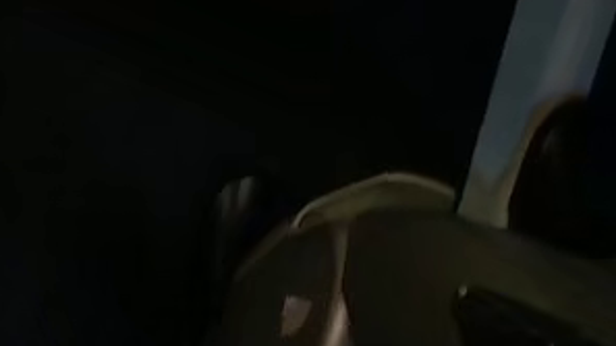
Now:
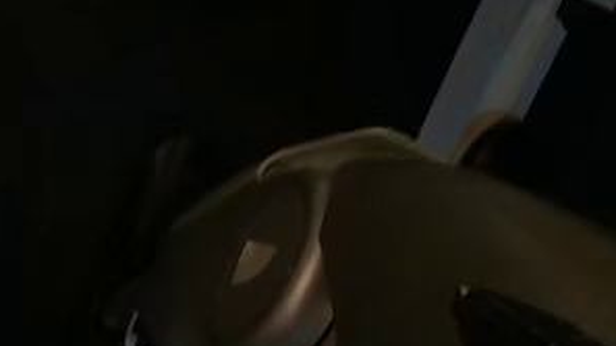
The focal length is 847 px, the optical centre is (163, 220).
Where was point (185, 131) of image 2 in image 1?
[247, 173]
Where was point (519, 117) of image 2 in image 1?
[583, 93]
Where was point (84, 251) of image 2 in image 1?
[171, 302]
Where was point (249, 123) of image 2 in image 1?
[308, 154]
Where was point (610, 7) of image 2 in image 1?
out of view
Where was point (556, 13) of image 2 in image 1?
out of view
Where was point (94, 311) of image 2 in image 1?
out of view
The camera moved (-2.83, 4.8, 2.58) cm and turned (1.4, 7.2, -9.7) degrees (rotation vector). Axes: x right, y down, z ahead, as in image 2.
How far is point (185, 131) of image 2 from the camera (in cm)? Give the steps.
Match in image 1: (247, 173)
Lens distortion: small
With the camera's turn undone = (247, 173) rotated by (-1.4, -7.2, 9.7) degrees = (146, 200)
Parallax in y = 200 - 131 = 69 px
Pixels from centre = 200 - 220 = -20 px
Depth = (focal length * move down - pixels from centre * move ahead) / parallax = (847 * 4.8 - (-20) * 2.58) / 69 = (4065.6 - (-51.6)) / 69 = 4117.2 / 69 = 59.7 cm
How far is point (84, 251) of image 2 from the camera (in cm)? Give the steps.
Match in image 1: (171, 302)
Lens distortion: small
With the camera's turn undone = (171, 302) rotated by (-1.4, -7.2, 9.7) degrees = (49, 315)
Parallax in y = 315 - 251 = 64 px
Pixels from centre = 315 - 220 = 95 px
Depth = (focal length * move down - pixels from centre * move ahead) / parallax = (847 * 4.8 - 95 * 2.58) / 64 = (4065.6 - 245.1) / 64 = 3820.5 / 64 = 59.7 cm
